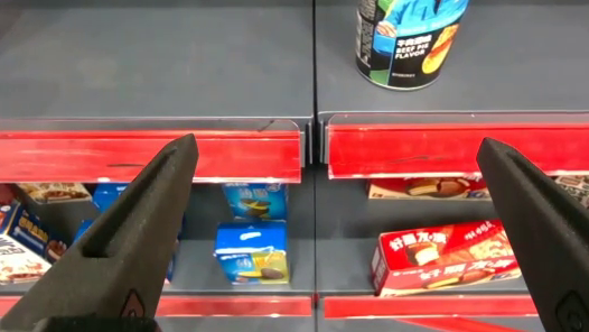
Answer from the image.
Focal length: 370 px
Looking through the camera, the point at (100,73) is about 0.291 m away.
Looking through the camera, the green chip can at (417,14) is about 0.226 m away.
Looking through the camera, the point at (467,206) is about 0.631 m away.
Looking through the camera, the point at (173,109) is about 0.266 m away.
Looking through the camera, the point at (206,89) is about 0.277 m away.
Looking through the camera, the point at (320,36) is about 0.309 m away.
